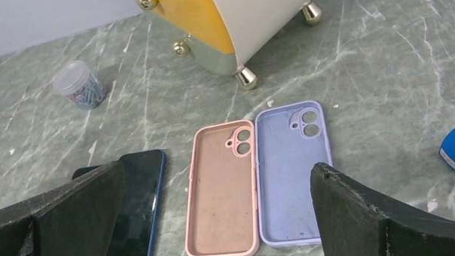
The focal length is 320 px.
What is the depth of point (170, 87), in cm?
46.8
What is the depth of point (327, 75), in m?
0.38
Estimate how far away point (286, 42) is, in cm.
43.1
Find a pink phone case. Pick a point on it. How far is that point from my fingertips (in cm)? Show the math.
Where the fingertips would meet: pixel (217, 169), depth ≈ 14.9 cm
Pink phone case: pixel (222, 219), depth ≈ 33.2 cm
Ahead = object depth - fingertip depth = 33.2 - 14.9 = 18.3 cm
Right of the fingertips ≈ -0.1 cm
Down from the fingertips ≈ 7.5 cm
Distance = sqrt(ahead^2 + right^2 + down^2) = sqrt(18.3^2 + (-0.1)^2 + 7.5^2) = 19.8 cm
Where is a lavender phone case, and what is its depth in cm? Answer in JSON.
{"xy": [290, 148], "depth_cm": 34.5}
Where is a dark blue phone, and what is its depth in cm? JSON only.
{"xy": [130, 252], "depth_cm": 34.6}
